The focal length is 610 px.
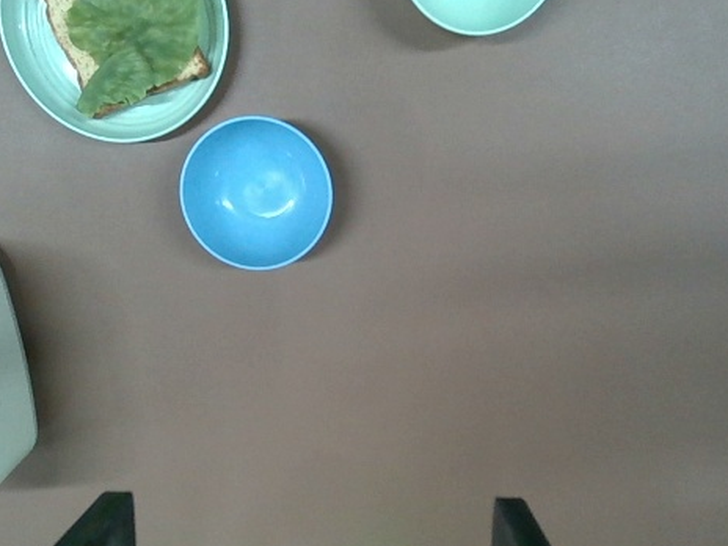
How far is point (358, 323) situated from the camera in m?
0.626

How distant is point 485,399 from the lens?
2.124ft

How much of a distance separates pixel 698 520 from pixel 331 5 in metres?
0.679

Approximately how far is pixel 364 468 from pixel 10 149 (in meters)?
0.486

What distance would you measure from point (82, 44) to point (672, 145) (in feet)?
1.788

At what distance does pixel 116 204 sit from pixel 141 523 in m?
0.366

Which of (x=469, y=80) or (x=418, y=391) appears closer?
(x=469, y=80)

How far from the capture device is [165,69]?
1.751ft

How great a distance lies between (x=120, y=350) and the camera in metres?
0.630

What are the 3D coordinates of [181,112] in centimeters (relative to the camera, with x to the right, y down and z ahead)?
(-16.8, -14.7, 56.1)

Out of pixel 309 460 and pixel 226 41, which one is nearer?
pixel 226 41

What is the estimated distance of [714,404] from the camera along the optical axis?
651mm

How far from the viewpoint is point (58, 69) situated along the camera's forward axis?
0.550 meters

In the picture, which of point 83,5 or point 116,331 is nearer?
point 83,5

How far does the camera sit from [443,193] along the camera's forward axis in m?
0.595

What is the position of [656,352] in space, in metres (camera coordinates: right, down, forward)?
(0.306, 0.083, 0.636)

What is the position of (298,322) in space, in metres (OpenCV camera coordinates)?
(-0.067, 0.051, 0.626)

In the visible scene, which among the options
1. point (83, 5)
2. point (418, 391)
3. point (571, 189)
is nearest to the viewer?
point (83, 5)

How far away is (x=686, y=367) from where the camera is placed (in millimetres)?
641

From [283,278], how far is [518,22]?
315 mm

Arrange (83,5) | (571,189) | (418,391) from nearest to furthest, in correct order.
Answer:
1. (83,5)
2. (571,189)
3. (418,391)

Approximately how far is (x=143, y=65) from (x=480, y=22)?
29.1cm

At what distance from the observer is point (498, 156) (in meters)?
0.586
